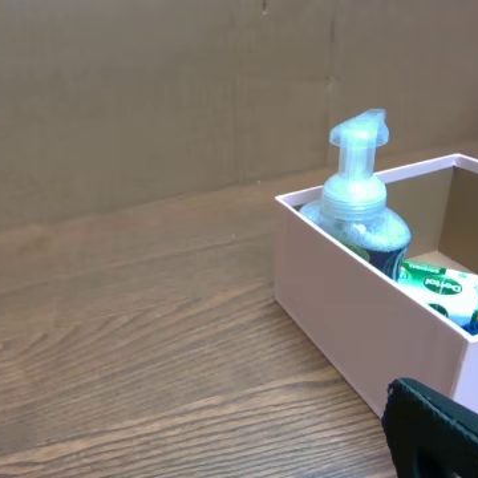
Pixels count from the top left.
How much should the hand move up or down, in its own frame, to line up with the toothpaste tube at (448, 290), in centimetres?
The up/down offset of the toothpaste tube at (448, 290) from the tool axis, in the gripper's frame, is 11.1 centimetres down.
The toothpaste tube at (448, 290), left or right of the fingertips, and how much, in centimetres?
Looks like 21.3 centimetres to the right.
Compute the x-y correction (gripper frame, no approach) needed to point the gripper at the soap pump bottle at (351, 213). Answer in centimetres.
It's 11.6 centimetres to the right and 3.8 centimetres down.
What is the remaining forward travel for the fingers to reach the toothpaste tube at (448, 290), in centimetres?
21.5 centimetres ahead.
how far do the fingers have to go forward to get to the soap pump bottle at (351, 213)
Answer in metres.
The soap pump bottle at (351, 213): 0.196 metres.
